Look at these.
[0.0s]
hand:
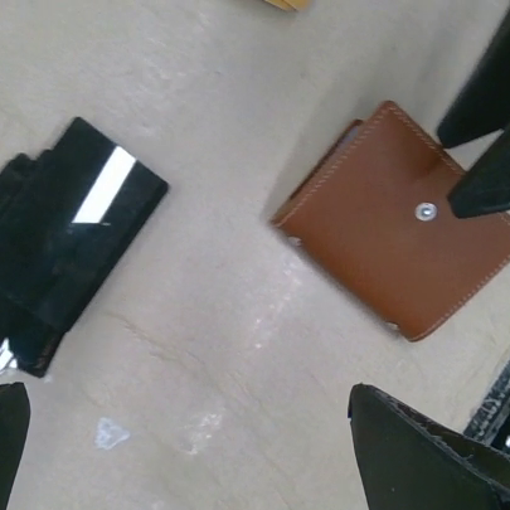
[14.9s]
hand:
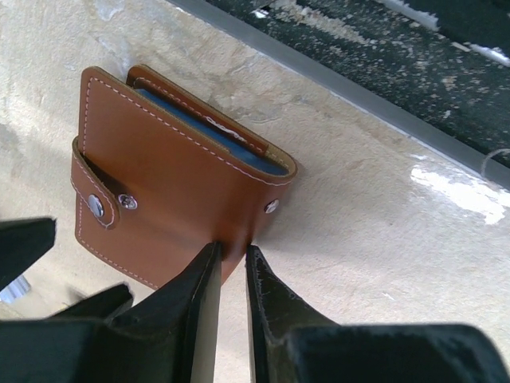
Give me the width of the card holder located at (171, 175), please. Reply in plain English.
The card holder located at (171, 175): about 3.1 inches.

